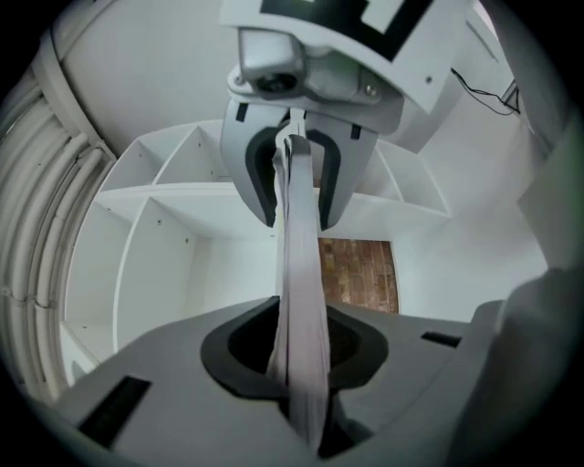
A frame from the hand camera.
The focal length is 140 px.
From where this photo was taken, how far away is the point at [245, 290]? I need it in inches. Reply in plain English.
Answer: The depth of the point at [245, 290] is 15.2in.
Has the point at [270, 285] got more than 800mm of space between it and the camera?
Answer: no
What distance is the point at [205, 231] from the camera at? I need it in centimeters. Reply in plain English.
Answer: Along the camera's viewing axis, the point at [205, 231] is 38.0cm out.
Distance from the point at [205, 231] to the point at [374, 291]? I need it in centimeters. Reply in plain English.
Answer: The 3D distance between the point at [374, 291] and the point at [205, 231] comes to 66.4cm.
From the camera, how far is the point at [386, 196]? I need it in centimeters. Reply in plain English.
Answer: The depth of the point at [386, 196] is 32.4cm.
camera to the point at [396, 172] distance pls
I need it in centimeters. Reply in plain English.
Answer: In camera coordinates, the point at [396, 172] has a depth of 47.7cm.
